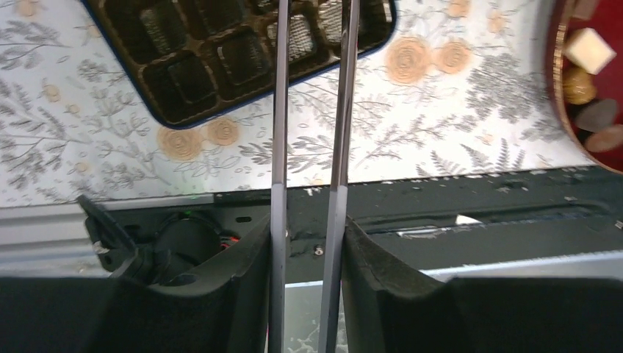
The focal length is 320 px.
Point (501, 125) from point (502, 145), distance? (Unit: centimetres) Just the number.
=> 2.2
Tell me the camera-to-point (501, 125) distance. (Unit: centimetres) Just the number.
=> 30.5
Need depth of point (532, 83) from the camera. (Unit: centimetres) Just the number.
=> 29.0
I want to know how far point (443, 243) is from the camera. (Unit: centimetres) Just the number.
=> 35.6
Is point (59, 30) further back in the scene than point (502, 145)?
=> no
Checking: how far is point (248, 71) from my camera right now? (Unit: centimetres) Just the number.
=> 25.6
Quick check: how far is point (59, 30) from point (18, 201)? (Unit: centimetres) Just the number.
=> 17.1
